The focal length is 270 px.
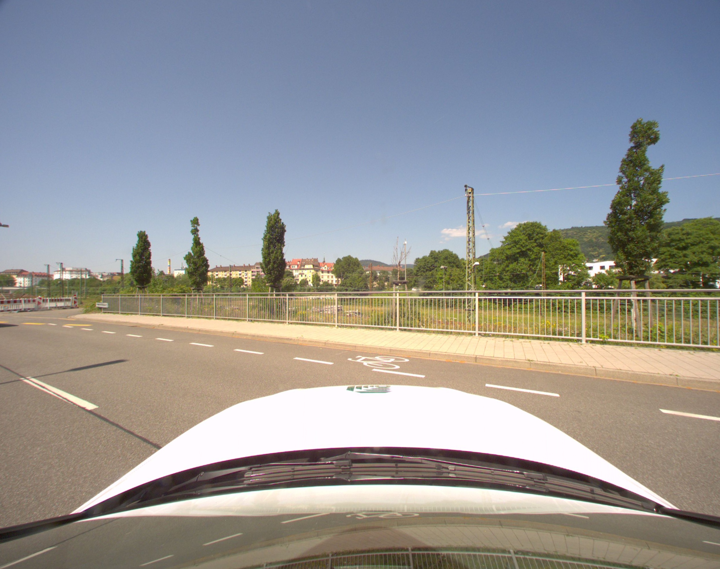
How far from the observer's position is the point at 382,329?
30.7 ft

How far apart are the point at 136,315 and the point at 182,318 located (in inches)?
187

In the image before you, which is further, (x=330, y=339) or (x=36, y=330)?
(x=36, y=330)

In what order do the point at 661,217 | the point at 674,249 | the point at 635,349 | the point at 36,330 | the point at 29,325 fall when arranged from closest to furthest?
the point at 635,349 < the point at 661,217 < the point at 36,330 < the point at 29,325 < the point at 674,249

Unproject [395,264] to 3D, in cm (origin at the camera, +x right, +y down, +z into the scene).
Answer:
(125, -72, 1092)

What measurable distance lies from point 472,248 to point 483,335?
14.7 m

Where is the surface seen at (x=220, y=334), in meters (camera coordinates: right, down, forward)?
(-5.29, 1.86, 9.84)

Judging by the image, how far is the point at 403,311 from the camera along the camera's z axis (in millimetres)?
10903

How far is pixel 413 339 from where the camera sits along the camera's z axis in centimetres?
750

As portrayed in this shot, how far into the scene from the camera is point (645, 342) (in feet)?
20.0

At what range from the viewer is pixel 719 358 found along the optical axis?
512cm

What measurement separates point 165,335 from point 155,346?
225 centimetres

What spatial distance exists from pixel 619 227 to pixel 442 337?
5804mm

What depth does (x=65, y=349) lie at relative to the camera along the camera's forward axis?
750 centimetres

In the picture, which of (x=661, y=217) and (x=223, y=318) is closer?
(x=661, y=217)

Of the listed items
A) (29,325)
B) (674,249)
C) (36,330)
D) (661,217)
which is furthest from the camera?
(674,249)

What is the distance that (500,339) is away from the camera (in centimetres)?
719

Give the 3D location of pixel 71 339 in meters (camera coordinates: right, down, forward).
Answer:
(-10.06, 1.91, 9.23)

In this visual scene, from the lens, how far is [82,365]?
5805 mm

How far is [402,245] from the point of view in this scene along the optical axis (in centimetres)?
1061

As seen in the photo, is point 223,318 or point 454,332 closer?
point 454,332

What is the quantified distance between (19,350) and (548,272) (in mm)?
84475

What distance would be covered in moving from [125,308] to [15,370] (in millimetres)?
14894
